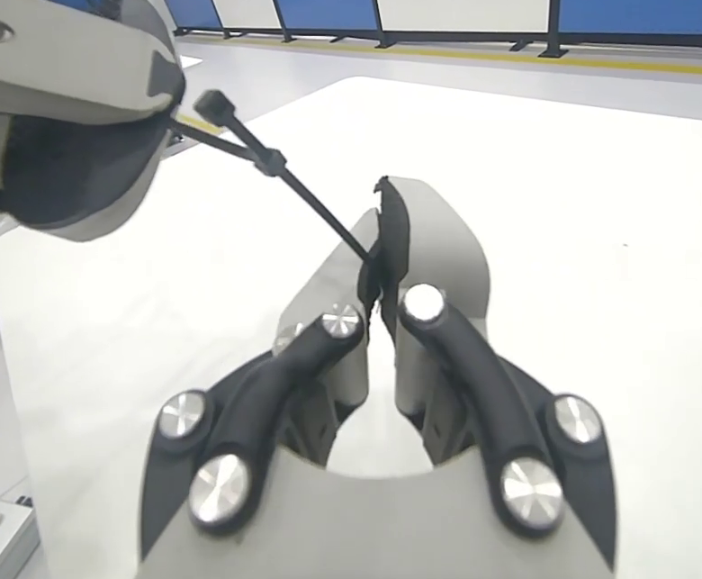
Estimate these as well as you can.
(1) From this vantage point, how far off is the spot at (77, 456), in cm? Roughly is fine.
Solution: 28 cm
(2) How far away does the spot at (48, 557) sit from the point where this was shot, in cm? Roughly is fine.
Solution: 24 cm
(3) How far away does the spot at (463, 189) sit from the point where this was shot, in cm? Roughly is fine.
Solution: 36 cm
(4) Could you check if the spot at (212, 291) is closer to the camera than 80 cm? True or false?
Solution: true
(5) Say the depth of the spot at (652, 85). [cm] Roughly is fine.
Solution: 151 cm
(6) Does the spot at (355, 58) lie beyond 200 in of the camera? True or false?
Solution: false
